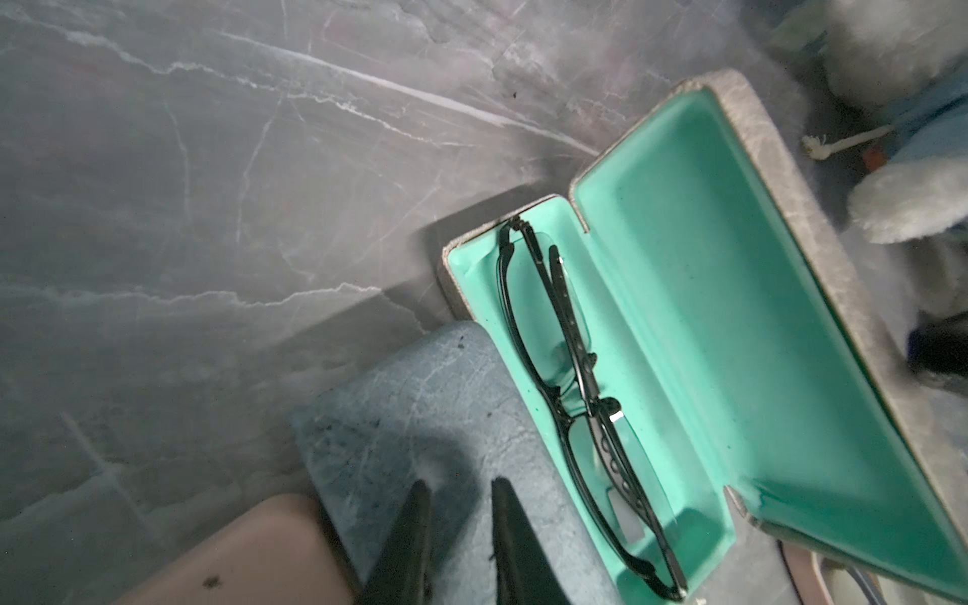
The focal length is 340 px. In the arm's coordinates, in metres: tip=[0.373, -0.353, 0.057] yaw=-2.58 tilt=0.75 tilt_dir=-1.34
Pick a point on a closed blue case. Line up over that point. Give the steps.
Closed blue case: at (409, 409)
Where the gripper would land: (469, 489)
Offset right in the picture ≈ -0.019 m
Offset up in the picture ≈ 0.021 m
Picture right, in the arm's axes = (cos(yaw), sin(yaw)) = (cos(-2.58), sin(-2.58)) = (-0.846, -0.533)
Picture up, in the arm's axes = (-sin(yaw), cos(yaw)) = (0.533, -0.846)
Move = offset right · picture right + offset up · picture up = -0.019 · (-0.846, -0.533) + 0.021 · (0.533, -0.846) = (0.027, -0.008) m
New position = tip + move = (0.373, -0.353) + (0.027, -0.008) = (0.400, -0.361) m
Length of the move = √(0.027² + (-0.008)²) = 0.028 m
Lined up to begin with (within 0.02 m)? 0.028 ≥ 0.02, so no
